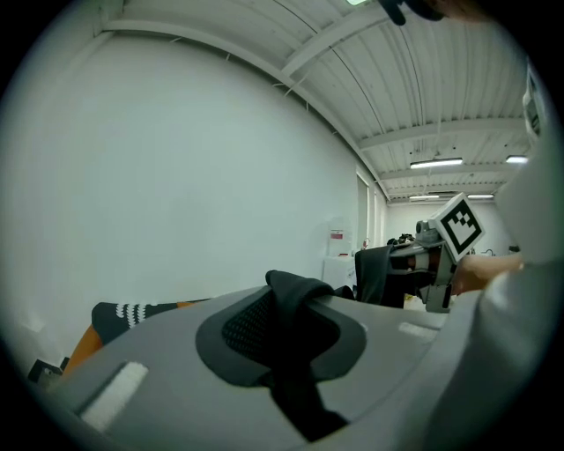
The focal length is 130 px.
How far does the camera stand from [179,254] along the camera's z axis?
2.148ft

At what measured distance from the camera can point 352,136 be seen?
1.96m

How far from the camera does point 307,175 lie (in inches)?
54.55

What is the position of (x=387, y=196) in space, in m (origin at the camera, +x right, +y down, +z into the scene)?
(4.488, -1.136, 4.691)

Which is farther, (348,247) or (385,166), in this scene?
(385,166)

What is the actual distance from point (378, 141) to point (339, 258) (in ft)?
7.43

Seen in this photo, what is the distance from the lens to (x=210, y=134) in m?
0.75

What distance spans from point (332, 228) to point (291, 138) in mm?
1127

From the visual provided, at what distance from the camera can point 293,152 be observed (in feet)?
4.10

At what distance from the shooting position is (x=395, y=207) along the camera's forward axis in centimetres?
473.0

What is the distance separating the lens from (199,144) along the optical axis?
71.2 cm

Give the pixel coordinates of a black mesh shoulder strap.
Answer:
(287, 300)

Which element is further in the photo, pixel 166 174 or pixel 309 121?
pixel 309 121

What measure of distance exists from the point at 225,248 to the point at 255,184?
1.704ft

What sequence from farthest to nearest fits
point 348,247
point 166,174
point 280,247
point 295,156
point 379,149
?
point 379,149 → point 348,247 → point 295,156 → point 280,247 → point 166,174

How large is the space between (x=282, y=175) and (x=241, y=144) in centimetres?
43.4

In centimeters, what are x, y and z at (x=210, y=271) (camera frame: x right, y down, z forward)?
(-45.3, 30.9, 76.7)

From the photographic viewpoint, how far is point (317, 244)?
4.894 feet
